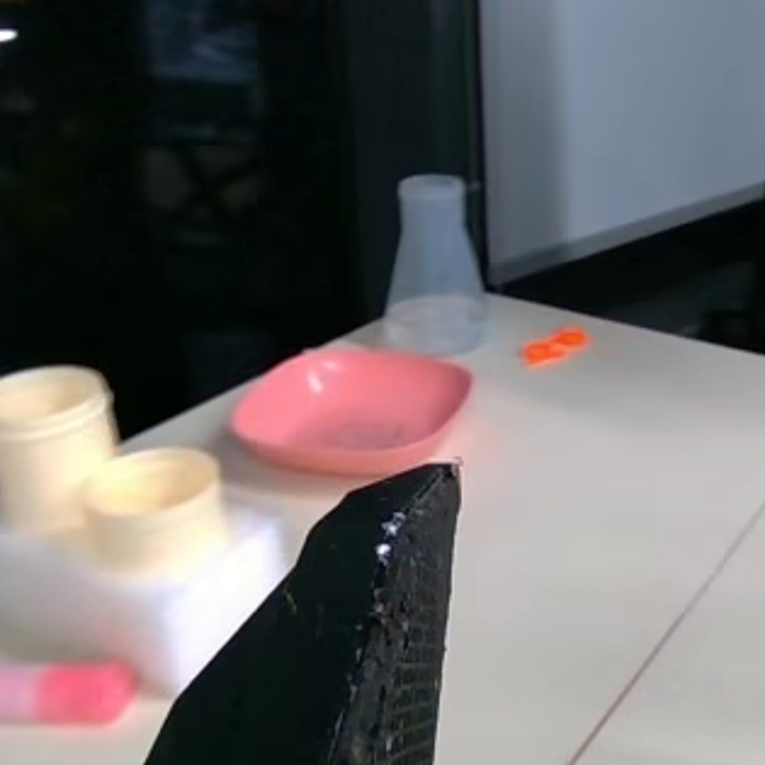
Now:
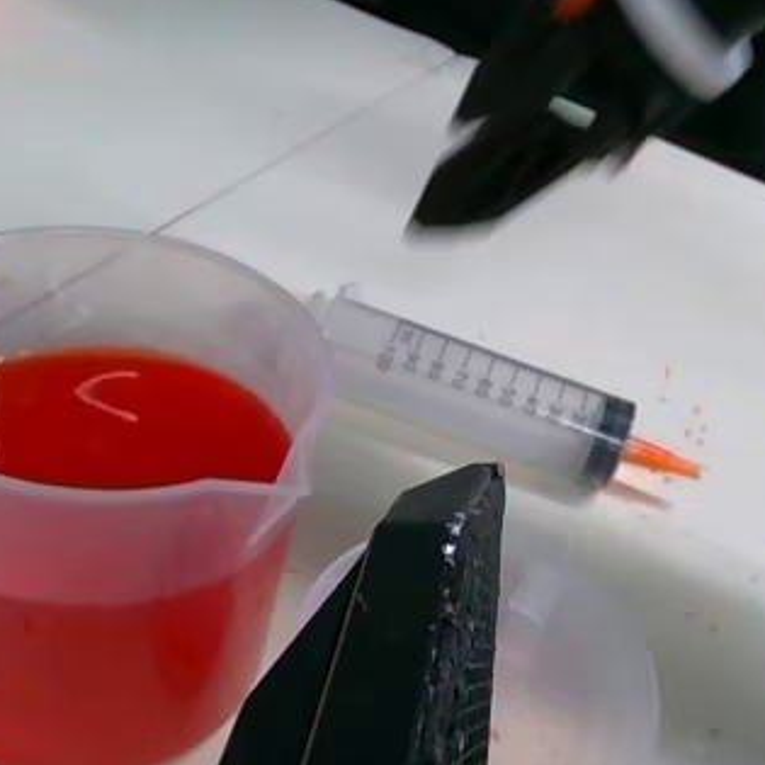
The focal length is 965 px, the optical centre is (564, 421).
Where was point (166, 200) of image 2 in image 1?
[658, 618]
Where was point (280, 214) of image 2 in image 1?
[759, 613]
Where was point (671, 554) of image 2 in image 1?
out of view
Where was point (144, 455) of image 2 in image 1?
out of view
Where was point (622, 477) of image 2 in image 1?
out of view
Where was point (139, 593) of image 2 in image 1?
out of view
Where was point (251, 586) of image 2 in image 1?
out of view
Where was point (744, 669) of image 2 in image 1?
out of view
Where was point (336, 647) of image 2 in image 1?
on the gripper
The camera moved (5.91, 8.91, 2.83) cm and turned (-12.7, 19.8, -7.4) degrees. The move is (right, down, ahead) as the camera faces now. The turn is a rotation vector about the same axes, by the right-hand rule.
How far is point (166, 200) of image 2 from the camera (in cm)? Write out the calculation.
Same point in image 1: (658, 618)
Lens distortion: small
Corrected for the turn = (658, 618) rotated by (12.7, -19.8, 7.4) degrees = (307, 391)
Parallax in y = 391 - 200 = 191 px
Pixels from centre = 391 - 421 = -30 px
Depth = (focal length * move down - pixels from centre * move ahead) / parallax = (965 * 8.91 - (-30) * 2.83) / 191 = (8598.15 - (-84.9)) / 191 = 8683.05 / 191 = 45.5 cm
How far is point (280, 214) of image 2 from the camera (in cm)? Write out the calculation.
Same point in image 1: (759, 613)
Lens distortion: small
Corrected for the turn = (759, 613) rotated by (12.7, -19.8, 7.4) degrees = (409, 396)
Parallax in y = 396 - 214 = 182 px
Pixels from centre = 396 - 421 = -25 px
Depth = (focal length * move down - pixels from centre * move ahead) / parallax = (965 * 8.91 - (-25) * 2.83) / 182 = (8598.15 - (-70.75)) / 182 = 8668.9 / 182 = 47.6 cm
